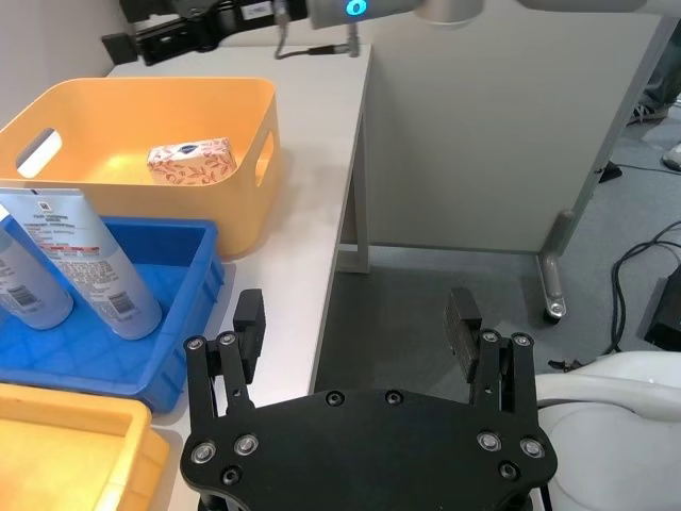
From where the camera is, is the point at column 395, row 477 the more distant one compared to the point at column 283, row 185? Write 1 for yes and 0 for no.
=> 0
which is deeper the point at column 278, row 168 or the point at column 514, row 265
=> point at column 514, row 265
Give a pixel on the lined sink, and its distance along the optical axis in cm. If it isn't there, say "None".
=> None
Looking at this photo, what's the depth of the printed carton in cm? No need to be exact. If it isn't there, say "None".
=> 44
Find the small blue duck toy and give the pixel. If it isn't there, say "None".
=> None
